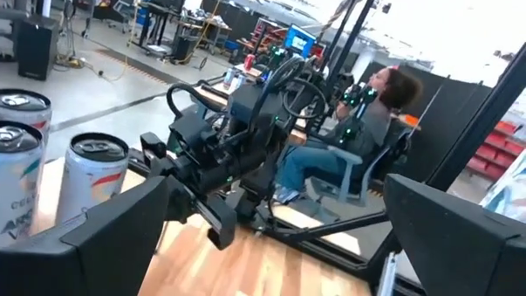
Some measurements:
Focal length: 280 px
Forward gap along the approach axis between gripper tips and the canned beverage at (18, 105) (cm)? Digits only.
18.7
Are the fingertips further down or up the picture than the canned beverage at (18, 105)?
down
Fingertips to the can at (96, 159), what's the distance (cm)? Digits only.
21.8
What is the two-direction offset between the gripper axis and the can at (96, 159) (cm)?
15.4 to the left; 5.1 down
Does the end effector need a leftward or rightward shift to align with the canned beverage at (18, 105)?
left
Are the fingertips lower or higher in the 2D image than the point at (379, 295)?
higher
